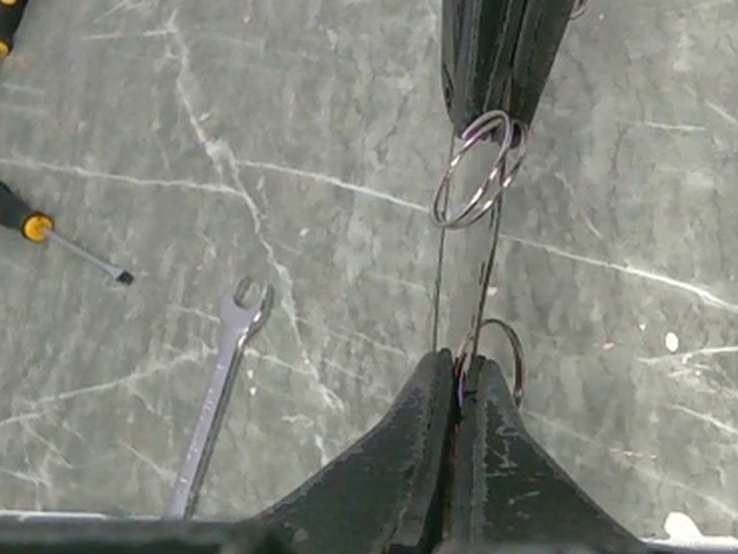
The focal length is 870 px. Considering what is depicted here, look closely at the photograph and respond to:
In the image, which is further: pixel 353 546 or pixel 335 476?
pixel 335 476

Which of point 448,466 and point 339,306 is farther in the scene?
point 339,306

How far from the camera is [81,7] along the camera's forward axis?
733 millimetres

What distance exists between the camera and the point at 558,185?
0.423 meters

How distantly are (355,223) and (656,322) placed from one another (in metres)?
0.184

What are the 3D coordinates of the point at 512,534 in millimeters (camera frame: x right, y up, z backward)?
(13, -23, -75)

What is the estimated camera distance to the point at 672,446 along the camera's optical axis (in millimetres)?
345

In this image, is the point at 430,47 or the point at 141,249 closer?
the point at 430,47

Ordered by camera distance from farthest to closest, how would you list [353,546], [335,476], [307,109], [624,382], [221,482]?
[307,109], [221,482], [624,382], [335,476], [353,546]

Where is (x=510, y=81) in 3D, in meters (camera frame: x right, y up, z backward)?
(0.025, 0.035, -0.151)

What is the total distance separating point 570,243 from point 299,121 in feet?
0.684

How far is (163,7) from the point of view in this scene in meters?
0.672

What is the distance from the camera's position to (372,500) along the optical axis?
8.6 cm

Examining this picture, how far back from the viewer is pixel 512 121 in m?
0.156

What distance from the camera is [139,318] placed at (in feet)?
1.800

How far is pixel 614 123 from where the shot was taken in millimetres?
419

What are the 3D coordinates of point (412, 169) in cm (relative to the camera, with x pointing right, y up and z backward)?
(2.5, 5.9, -47.8)

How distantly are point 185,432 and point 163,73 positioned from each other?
0.274 m

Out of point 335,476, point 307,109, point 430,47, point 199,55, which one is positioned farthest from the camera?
point 199,55

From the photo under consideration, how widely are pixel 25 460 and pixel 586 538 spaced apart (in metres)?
0.536

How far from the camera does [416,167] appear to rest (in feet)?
1.568

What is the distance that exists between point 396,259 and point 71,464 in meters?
0.230
